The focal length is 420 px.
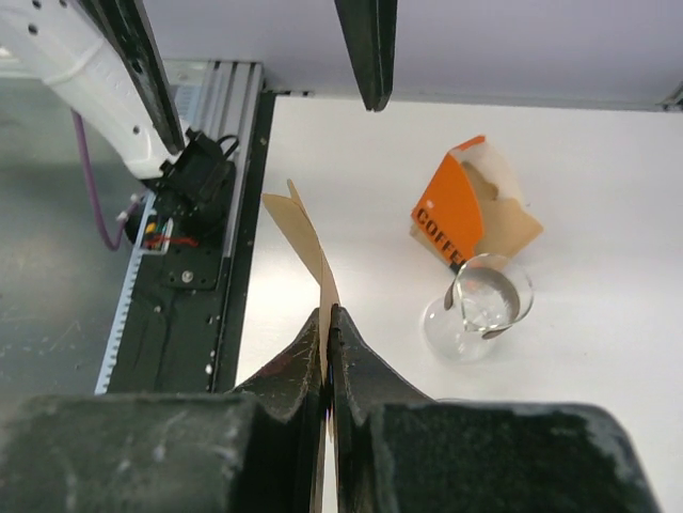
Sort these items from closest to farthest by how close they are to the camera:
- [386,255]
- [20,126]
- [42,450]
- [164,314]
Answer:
[42,450] < [164,314] < [386,255] < [20,126]

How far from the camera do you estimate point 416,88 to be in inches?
28.60

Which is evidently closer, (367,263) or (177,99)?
(367,263)

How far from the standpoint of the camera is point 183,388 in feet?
1.548

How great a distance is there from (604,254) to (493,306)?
9.43 inches

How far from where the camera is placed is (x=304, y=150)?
62.6cm

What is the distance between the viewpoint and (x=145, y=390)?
18.51 inches

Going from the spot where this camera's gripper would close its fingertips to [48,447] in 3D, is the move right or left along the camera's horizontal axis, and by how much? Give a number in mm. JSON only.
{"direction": "left", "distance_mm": 18}

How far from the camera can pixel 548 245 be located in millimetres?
566

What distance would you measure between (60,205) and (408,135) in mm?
511

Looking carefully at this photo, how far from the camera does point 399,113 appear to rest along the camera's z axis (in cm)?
66.1

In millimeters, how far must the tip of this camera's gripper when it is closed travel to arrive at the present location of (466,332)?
300

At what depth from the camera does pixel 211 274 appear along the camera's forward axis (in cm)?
52.9

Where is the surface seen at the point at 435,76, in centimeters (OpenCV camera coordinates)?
(16.0, -31.1, 70.6)

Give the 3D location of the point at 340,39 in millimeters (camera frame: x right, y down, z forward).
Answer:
(-1, -348, 655)

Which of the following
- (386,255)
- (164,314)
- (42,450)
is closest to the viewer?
(42,450)

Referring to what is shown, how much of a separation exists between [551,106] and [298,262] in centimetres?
51.1

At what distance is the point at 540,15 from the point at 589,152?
215mm

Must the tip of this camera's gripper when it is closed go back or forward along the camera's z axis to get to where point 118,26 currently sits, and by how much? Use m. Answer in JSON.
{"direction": "back", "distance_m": 0.049}

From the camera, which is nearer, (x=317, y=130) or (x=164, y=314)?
(x=164, y=314)

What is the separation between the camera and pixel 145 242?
549 millimetres

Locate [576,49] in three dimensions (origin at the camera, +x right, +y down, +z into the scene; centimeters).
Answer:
(37.2, -33.1, 65.2)

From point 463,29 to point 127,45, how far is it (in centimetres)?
65.0

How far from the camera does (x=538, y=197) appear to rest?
0.599m

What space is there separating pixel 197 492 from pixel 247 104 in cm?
70.2

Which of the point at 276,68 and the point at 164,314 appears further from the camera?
the point at 276,68

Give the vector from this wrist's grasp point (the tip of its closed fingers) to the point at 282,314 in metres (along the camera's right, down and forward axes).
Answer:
(-0.069, 0.047, 0.368)
